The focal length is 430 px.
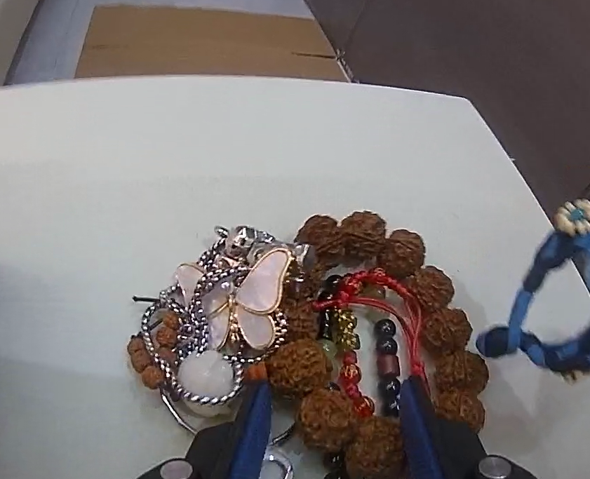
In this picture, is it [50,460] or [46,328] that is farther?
[46,328]

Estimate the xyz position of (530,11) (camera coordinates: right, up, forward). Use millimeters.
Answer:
(372, 388, 561)

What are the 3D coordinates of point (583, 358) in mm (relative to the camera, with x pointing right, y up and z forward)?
(75, -30, 91)

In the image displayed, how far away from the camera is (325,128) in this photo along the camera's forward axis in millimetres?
212

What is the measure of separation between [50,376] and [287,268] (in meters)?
0.082

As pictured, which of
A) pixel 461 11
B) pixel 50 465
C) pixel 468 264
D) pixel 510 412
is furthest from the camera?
pixel 461 11

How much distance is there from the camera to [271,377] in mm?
118

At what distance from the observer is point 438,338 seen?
5.52 inches

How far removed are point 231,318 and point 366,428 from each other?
51 mm

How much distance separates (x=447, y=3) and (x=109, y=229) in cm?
84.3

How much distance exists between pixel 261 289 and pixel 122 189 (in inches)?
2.95

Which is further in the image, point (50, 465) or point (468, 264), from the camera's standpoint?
point (468, 264)

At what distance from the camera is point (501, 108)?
0.650 meters

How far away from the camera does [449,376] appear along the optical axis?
133mm

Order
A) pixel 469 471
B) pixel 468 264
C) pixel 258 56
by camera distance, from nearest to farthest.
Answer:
pixel 469 471
pixel 468 264
pixel 258 56

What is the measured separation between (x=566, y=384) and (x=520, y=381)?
0.100 feet

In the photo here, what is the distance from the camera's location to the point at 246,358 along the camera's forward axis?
0.122 meters

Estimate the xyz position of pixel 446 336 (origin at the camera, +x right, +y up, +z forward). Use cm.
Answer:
(5.2, -3.3, 13.9)

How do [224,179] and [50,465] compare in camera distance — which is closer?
[50,465]

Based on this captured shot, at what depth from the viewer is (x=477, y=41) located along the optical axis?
682mm

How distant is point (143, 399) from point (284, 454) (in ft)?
0.151

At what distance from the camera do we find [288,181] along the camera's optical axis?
18.4 cm

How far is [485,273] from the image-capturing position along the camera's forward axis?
0.186 metres
